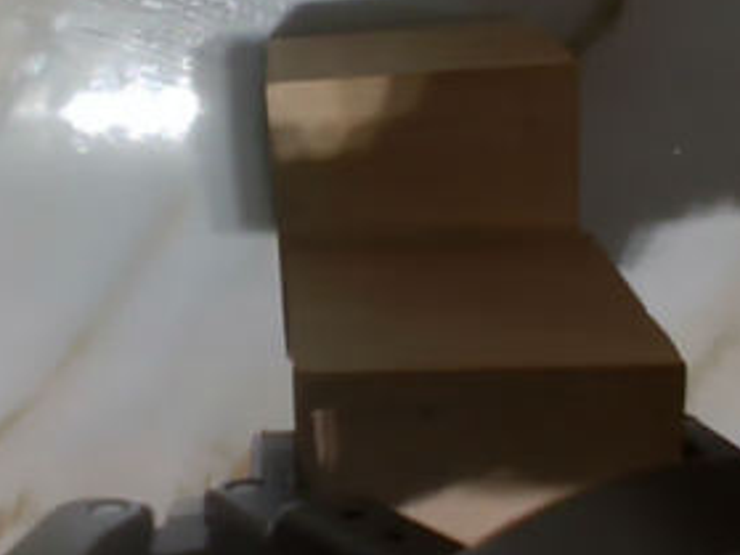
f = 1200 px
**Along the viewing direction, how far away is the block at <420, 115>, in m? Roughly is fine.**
0.23

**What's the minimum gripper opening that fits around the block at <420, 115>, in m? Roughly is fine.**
0.06

